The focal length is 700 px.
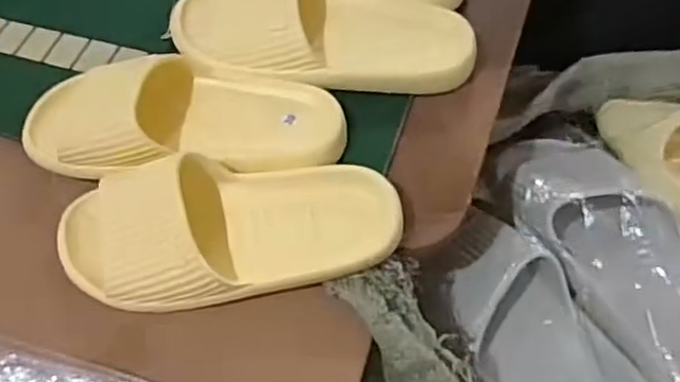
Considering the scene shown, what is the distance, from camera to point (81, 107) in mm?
520

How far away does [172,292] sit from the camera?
475 millimetres

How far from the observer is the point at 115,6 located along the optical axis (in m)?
0.65

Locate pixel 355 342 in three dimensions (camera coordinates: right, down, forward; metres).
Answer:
(0.010, 0.103, 0.487)

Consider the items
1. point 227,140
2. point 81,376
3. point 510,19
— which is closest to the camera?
point 81,376

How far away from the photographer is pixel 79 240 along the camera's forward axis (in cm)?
49.8

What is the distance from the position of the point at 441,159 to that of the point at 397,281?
0.10 metres

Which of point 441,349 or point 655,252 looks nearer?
point 441,349

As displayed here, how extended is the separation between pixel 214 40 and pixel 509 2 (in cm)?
25.6

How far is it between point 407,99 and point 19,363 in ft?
1.16

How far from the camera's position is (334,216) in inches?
19.87

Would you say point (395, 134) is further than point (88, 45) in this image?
No

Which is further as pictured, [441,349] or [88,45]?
[88,45]

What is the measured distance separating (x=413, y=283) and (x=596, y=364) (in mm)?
147

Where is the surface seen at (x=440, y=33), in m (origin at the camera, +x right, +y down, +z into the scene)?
(0.081, -0.129, 0.581)

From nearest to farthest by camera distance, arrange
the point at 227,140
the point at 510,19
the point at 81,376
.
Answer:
the point at 81,376 → the point at 227,140 → the point at 510,19

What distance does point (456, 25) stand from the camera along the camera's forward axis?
582mm

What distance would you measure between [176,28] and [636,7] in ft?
2.00

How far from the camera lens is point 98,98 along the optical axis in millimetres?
516

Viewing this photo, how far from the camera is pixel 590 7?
0.92m

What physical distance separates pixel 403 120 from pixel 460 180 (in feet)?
0.23

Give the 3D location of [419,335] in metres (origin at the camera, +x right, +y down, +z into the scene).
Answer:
(0.054, 0.101, 0.505)

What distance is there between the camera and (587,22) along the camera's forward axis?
93.4cm
